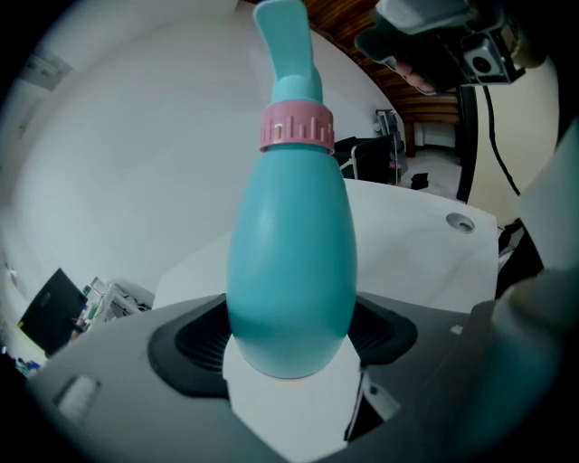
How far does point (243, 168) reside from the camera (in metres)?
1.002

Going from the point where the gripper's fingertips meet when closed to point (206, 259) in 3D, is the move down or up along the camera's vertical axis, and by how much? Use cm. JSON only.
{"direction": "down", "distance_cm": 4.1}

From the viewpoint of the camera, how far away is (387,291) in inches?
6.06

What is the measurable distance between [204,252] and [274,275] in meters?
0.454

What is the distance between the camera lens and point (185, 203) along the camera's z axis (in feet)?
2.881

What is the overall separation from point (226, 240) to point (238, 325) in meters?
0.409

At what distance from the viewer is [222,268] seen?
31.8 centimetres

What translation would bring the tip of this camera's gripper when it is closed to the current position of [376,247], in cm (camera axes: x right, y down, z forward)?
(14.7, -2.0, 10.8)

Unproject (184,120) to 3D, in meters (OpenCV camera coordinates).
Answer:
(-0.740, -0.760, 0.660)

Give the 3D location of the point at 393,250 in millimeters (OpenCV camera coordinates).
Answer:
(178, 37, 198)

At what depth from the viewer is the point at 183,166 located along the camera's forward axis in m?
0.781

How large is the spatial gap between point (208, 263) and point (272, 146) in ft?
1.299

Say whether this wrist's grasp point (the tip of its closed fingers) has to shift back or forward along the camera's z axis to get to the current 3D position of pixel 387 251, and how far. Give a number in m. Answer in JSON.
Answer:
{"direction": "forward", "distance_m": 0.091}

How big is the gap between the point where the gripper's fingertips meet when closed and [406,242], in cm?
21.9

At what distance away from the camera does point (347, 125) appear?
133.0cm

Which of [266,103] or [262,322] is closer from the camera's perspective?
[262,322]

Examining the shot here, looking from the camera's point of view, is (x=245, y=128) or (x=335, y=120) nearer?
(x=245, y=128)

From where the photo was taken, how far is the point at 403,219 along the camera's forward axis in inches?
9.42

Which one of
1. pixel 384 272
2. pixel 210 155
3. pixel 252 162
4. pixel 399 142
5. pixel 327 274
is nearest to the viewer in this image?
pixel 327 274

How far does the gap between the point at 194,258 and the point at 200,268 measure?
8.7cm

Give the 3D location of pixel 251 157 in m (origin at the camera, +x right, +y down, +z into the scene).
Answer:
(-0.302, -0.570, 1.002)

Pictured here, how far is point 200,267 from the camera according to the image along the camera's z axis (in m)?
0.351

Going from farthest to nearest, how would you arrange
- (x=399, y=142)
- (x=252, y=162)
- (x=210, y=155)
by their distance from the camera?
(x=399, y=142)
(x=252, y=162)
(x=210, y=155)

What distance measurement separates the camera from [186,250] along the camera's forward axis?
100.2 cm

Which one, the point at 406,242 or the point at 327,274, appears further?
the point at 406,242

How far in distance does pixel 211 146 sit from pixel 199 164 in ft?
0.500

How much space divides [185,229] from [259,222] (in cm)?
120.9
